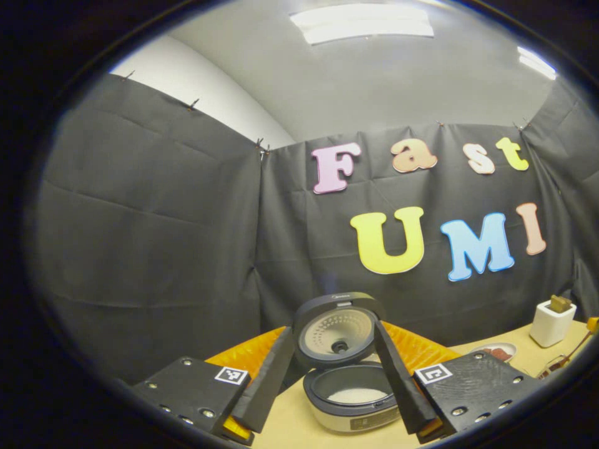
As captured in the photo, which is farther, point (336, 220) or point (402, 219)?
point (336, 220)

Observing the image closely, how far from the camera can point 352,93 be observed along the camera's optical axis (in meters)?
2.36

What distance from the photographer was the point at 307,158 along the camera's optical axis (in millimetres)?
1308

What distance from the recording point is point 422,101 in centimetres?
203.9

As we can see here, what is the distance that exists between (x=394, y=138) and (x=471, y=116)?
2524 millimetres

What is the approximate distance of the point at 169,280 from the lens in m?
0.67

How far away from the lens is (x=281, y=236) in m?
1.14

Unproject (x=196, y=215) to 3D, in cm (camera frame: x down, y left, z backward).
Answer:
(-5.0, 51.1, -89.2)

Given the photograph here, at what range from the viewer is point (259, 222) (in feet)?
4.05

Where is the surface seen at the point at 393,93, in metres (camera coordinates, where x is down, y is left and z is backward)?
(-2.265, -1.291, -2.110)

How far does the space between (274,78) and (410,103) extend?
214.6 cm

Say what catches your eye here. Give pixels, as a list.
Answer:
- rice cooker (350, 399)

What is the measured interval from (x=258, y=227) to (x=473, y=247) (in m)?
1.22

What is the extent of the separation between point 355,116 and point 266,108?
1580 millimetres

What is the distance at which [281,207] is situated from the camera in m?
1.24

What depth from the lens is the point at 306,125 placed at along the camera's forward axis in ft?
11.01

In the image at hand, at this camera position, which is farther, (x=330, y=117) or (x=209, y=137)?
(x=330, y=117)
